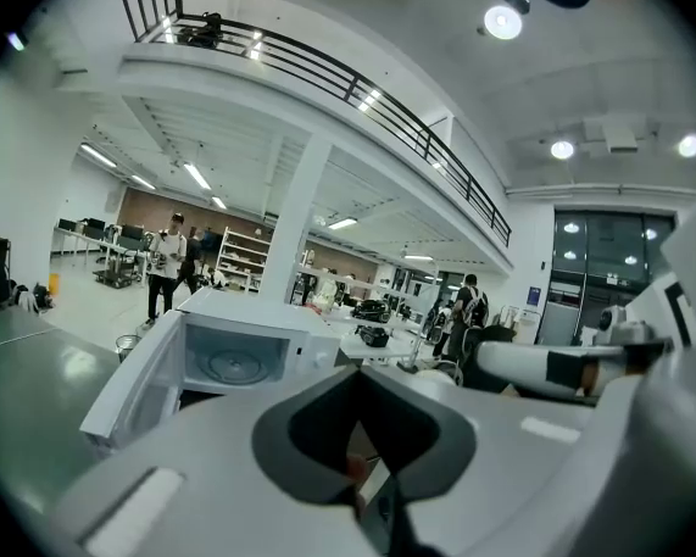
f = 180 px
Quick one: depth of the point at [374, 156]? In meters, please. Maybe 1.606 meters.
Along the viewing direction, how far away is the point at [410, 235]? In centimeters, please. 412.5 centimeters, roughly.
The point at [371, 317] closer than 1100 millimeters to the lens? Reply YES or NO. NO
